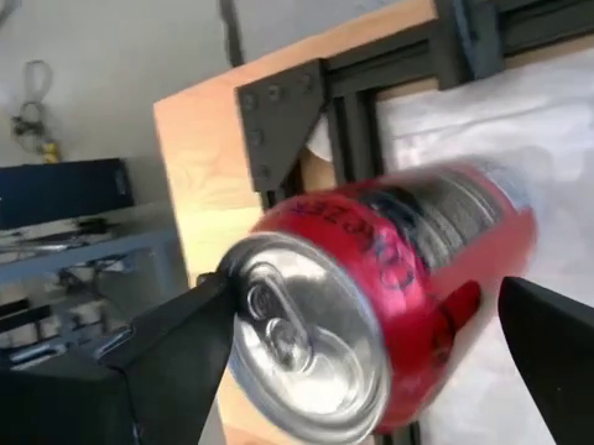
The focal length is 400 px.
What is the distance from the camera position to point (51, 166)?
5.430 ft

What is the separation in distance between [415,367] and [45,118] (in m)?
2.641

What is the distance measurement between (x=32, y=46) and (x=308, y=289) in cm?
267.2

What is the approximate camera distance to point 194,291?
9.5 cm

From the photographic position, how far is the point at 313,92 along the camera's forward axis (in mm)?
192

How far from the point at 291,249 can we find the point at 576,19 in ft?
0.432

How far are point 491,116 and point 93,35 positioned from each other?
204.0 centimetres

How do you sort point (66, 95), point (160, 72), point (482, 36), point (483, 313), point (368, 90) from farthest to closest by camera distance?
1. point (66, 95)
2. point (160, 72)
3. point (368, 90)
4. point (482, 36)
5. point (483, 313)

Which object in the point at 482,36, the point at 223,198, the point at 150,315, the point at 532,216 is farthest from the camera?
the point at 223,198

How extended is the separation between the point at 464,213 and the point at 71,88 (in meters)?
2.303

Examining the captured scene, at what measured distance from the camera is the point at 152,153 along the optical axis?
1679 millimetres

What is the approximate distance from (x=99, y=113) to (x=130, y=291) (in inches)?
32.50

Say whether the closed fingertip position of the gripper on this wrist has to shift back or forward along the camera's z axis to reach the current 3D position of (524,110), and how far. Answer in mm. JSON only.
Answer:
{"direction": "forward", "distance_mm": 49}

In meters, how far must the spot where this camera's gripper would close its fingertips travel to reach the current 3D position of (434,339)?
0.026

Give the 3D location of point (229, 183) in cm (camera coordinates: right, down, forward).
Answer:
(-4.5, -2.6, 27.6)

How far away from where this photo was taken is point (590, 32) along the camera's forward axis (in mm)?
135

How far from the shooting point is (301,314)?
92 millimetres

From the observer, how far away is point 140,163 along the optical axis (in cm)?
175.4

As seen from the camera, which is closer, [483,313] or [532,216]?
[483,313]

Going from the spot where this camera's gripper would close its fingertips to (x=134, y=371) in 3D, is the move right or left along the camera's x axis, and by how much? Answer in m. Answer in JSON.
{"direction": "left", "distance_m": 0.042}

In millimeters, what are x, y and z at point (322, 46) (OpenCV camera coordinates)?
(13, -88, 201)

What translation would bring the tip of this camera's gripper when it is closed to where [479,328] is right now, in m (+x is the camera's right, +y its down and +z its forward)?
(0.035, 0.010, 0.002)

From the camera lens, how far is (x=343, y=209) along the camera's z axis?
0.309ft

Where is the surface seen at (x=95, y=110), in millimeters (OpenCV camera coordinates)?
(-923, -516, 1897)

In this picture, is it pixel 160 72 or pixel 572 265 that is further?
pixel 160 72

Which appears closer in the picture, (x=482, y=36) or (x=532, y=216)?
(x=482, y=36)

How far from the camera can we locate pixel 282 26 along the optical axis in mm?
1164
